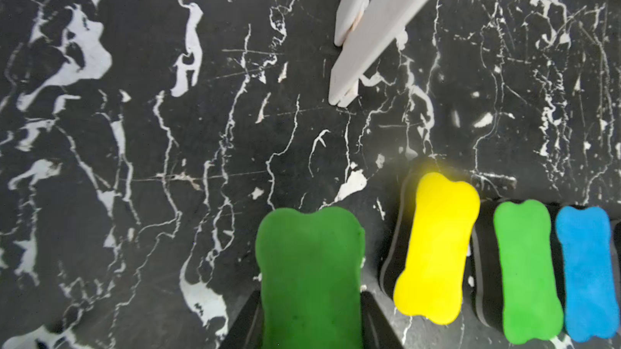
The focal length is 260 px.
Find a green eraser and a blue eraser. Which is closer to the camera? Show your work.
Green eraser: at (310, 248), depth ≈ 9.1 cm
Blue eraser: at (581, 225), depth ≈ 15.3 cm
Compare the depths: 9.1 < 15.3
Answer: green eraser
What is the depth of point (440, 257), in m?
0.136
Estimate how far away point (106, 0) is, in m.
0.141
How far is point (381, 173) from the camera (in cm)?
15.5
